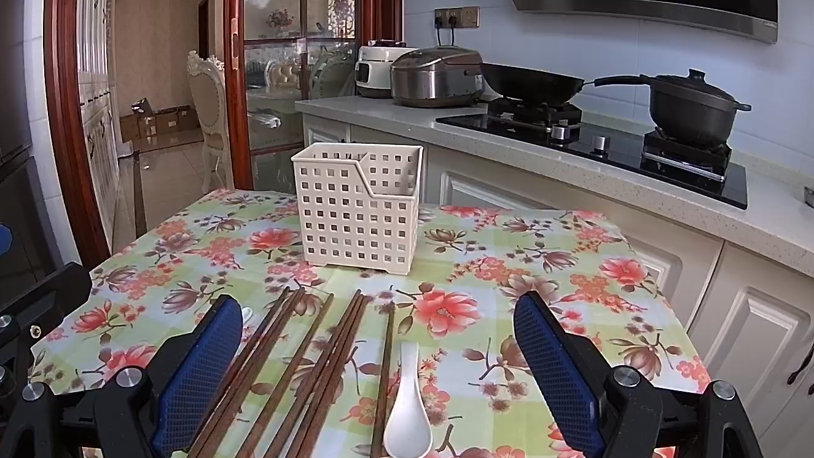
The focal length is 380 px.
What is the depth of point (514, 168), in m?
0.773
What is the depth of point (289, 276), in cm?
47.2
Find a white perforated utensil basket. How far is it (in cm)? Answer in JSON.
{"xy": [357, 190], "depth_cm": 44.4}
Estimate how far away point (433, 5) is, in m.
1.569
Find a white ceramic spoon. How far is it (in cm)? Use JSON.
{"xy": [408, 440], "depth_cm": 23.8}
